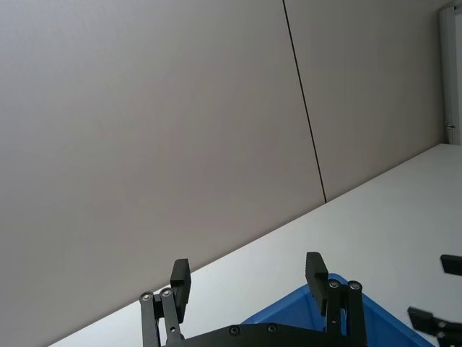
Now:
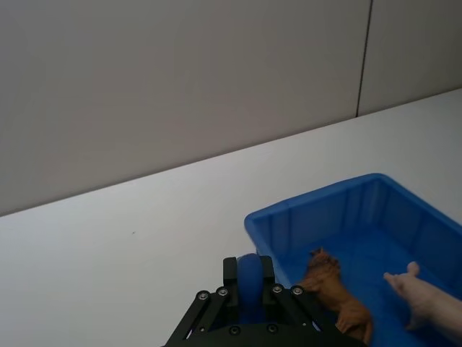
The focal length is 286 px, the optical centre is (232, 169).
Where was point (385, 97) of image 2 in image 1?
[346, 179]
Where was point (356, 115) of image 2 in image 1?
[325, 200]
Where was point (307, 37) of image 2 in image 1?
[260, 152]
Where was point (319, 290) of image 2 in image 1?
out of view
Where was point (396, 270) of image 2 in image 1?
out of view
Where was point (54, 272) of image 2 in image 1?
out of view
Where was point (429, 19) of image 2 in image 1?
[359, 113]
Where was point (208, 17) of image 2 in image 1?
[174, 159]
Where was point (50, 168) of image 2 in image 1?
[51, 314]
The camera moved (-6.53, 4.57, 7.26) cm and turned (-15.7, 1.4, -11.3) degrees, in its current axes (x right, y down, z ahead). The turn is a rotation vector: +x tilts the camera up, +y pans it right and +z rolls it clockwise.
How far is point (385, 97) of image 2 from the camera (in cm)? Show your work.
Match in image 1: (346, 179)
Lens distortion: small
Corrected for the turn = (346, 179) rotated by (15.7, -1.4, 11.3) degrees = (343, 122)
Shift in x = 343 - 385 = -42 px
Pixels from centre = 343 - 232 = 111 px
Depth = (focal length * move right - pixels from centre * move ahead) / shift = (286 * (-6.53) - 111 * 7.26) / (-42) = (-1867.58 - 805.86) / (-42) = -2673.44 / (-42) = 63.7 cm
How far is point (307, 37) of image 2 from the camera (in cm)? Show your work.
Match in image 1: (260, 152)
Lens distortion: small
Corrected for the turn = (260, 152) rotated by (15.7, -1.4, 11.3) degrees = (265, 76)
Shift in x = 265 - 307 = -42 px
Pixels from centre = 265 - 232 = 33 px
Depth = (focal length * move right - pixels from centre * move ahead) / shift = (286 * (-6.53) - 33 * 7.26) / (-42) = (-1867.58 - 239.58) / (-42) = -2107.16 / (-42) = 50.2 cm
